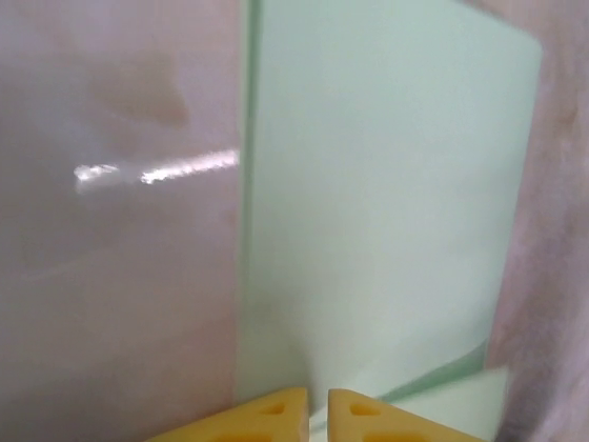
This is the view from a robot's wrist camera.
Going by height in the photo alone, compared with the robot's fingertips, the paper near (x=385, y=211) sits higher.
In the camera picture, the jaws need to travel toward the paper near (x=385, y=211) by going up.
